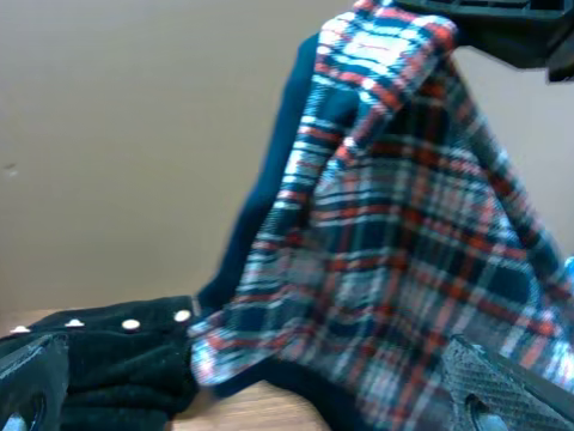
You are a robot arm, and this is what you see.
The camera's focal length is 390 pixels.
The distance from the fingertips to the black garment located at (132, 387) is 41.9 cm.
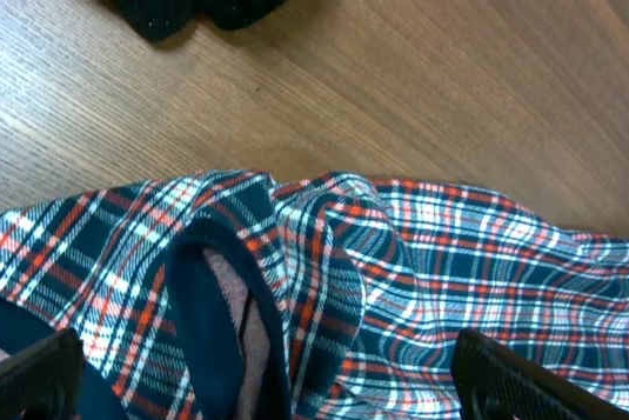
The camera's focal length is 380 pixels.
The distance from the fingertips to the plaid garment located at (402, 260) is 16.9 cm.
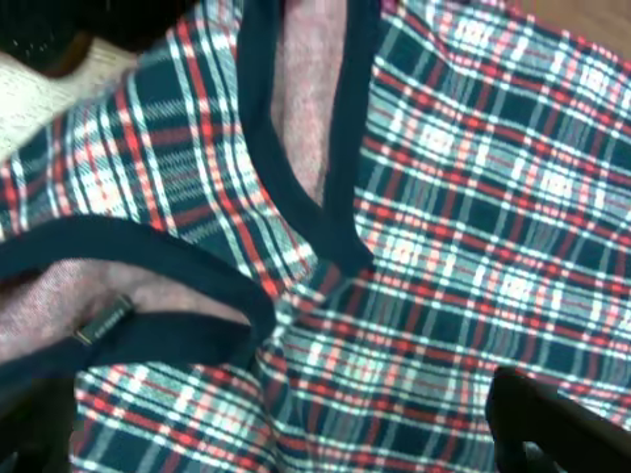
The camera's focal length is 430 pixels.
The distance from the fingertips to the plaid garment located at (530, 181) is 25.1 cm.
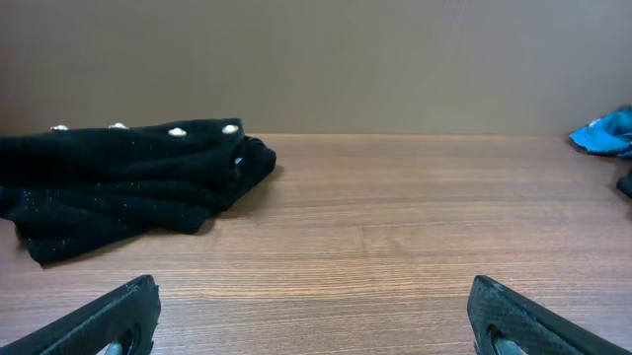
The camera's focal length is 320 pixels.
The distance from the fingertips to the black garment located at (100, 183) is 33.9 cm.
